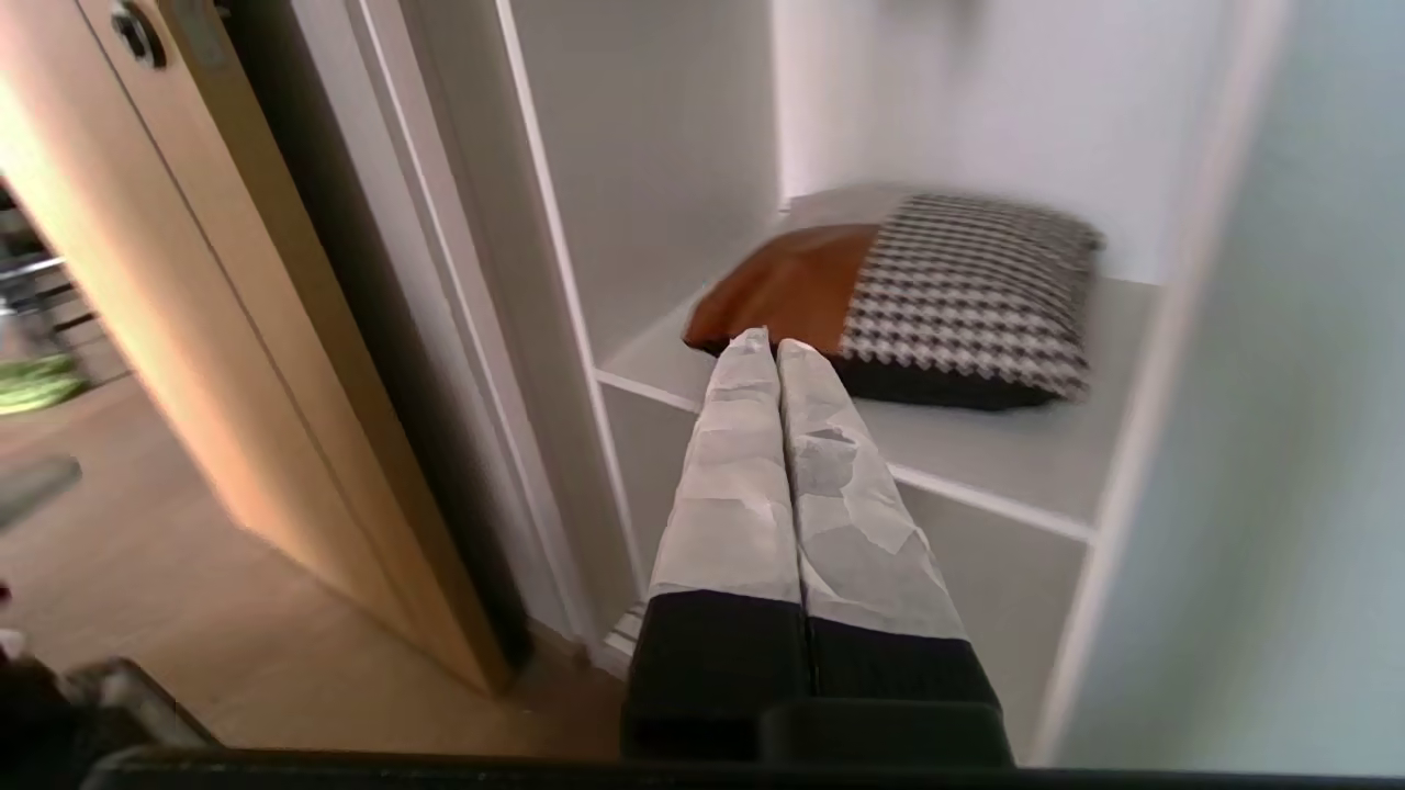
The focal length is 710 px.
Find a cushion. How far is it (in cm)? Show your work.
Location: (934, 294)
Opposite edges: (725, 277), (1082, 314)
Span in pixels = √((1082 − 725)² + (314 − 277)²) = 359 px
Real span ≈ 37.5 cm
Depth = focal length × real span / span in pixels = 710 × 37.5 / 359 = 74.2 cm
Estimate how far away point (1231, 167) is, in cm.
34.5
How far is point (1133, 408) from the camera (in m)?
0.429
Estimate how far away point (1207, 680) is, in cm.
49.7
